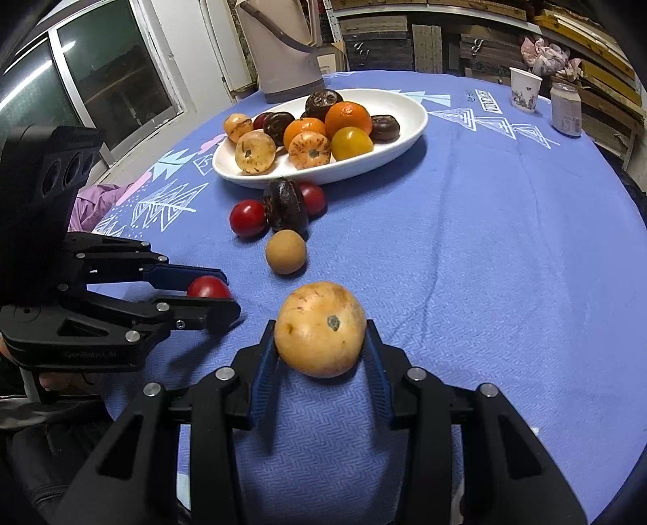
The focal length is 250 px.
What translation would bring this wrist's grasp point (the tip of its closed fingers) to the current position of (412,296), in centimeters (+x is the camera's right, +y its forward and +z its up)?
(5.3, 0.7, 1.9)

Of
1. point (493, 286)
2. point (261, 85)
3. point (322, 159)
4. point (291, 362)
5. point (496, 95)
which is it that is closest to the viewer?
point (291, 362)

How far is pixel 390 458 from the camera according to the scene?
8.5cm

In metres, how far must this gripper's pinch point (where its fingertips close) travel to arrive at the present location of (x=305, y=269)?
0.051

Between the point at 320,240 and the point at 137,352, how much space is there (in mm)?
137

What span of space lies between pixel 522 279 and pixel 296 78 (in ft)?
1.901

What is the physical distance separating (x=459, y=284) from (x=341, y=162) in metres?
0.119

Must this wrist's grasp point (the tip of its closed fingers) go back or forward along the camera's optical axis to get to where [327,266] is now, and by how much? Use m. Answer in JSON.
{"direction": "forward", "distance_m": 0.034}

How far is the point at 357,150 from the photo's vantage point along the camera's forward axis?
0.634 ft

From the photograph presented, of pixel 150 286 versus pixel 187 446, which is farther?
pixel 150 286

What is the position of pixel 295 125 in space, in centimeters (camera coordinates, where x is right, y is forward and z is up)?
(-2.4, 22.3, 14.3)

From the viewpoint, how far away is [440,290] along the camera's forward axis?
0.438ft

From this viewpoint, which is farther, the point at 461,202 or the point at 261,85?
the point at 261,85

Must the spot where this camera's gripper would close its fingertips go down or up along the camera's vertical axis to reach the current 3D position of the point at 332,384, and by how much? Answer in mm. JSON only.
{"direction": "down", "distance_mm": 23}

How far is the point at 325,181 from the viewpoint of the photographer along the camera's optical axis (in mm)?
195

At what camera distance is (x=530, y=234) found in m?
0.137

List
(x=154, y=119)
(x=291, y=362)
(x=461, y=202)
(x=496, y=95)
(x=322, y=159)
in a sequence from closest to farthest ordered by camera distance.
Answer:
1. (x=291, y=362)
2. (x=461, y=202)
3. (x=322, y=159)
4. (x=496, y=95)
5. (x=154, y=119)

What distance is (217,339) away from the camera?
0.146m

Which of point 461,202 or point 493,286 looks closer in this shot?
point 493,286

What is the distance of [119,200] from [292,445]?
1.674 feet

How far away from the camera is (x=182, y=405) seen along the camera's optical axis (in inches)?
2.50

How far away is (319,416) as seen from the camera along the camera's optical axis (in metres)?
0.106

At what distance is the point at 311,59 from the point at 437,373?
0.632m

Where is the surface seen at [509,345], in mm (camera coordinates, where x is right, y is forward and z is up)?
(103, 101, -43)

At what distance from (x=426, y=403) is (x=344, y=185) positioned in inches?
7.57

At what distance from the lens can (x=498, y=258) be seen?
0.135 meters

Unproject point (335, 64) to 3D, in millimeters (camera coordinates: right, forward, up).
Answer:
(89, 1055, 1138)
